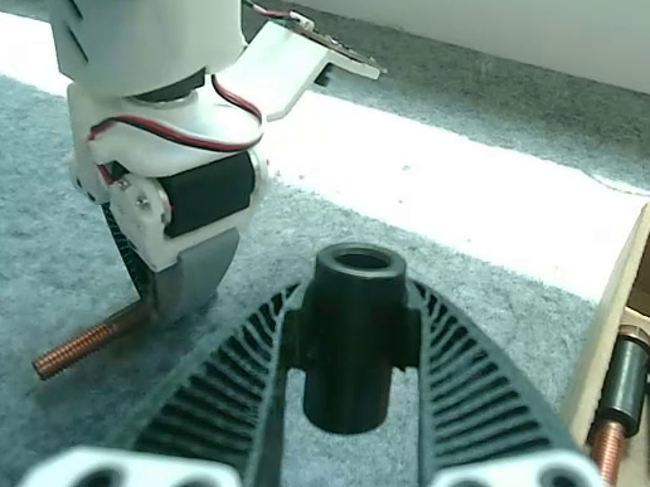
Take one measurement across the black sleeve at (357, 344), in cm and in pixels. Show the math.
Physical size ≈ 4.0 cm
Opposite edges: (348, 434), (369, 244)
Size in pixels = √((369 - 348)² + (434 - 244)²) = 191 px
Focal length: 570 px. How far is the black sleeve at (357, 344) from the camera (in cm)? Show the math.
Distance = focal length · physical size / size in pixels = 570 · 4.0 / 191 = 11.9 cm
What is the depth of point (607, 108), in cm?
41.6
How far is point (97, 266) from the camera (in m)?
0.264
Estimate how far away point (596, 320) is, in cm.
24.3
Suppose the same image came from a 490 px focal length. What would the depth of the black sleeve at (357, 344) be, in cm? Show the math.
Distance = focal length · physical size / size in pixels = 490 · 4.0 / 191 = 10.3 cm
